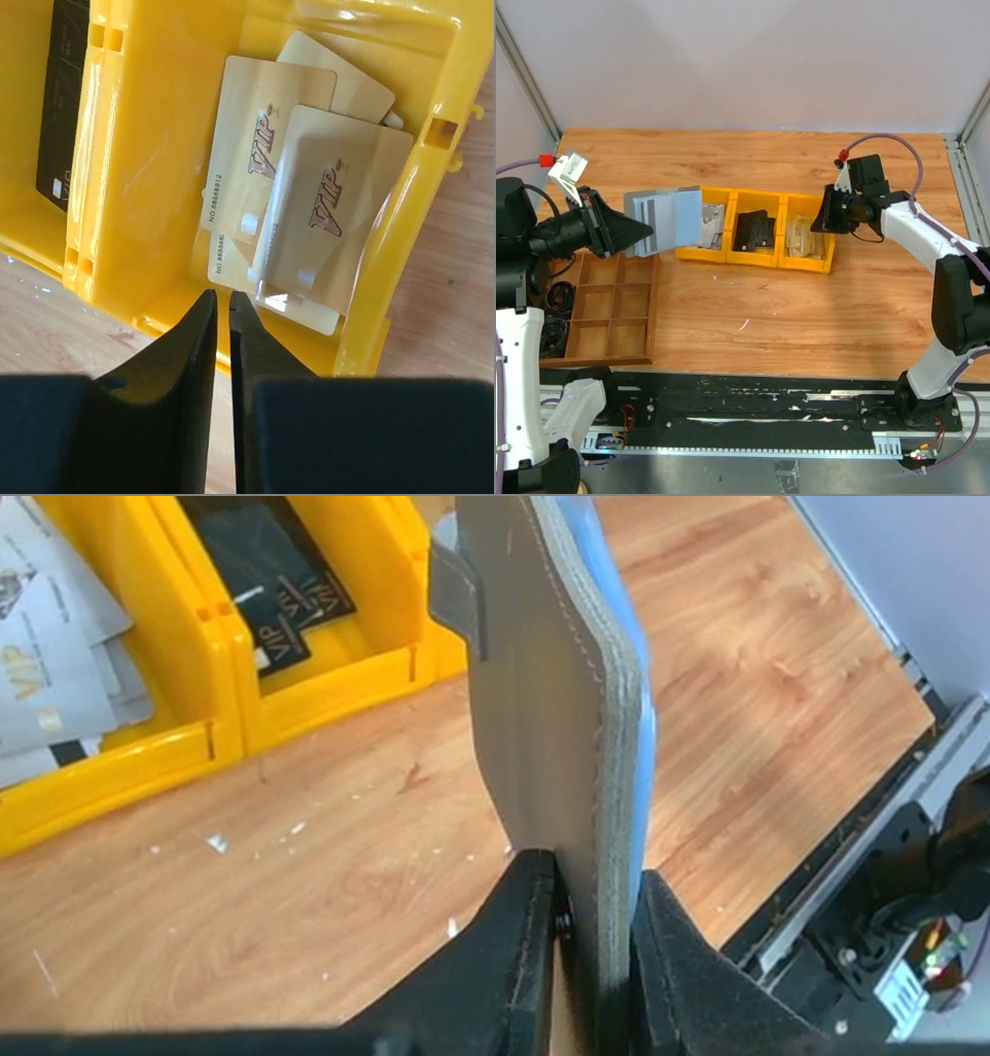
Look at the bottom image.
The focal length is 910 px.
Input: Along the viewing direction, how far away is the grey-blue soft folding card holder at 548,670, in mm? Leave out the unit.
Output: 119
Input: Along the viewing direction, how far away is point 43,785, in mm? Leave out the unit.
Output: 401
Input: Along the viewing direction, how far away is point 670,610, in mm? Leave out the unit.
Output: 694
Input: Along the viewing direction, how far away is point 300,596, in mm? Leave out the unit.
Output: 520
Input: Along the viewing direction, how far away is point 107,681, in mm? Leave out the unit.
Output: 455
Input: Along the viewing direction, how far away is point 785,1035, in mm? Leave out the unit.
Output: 76
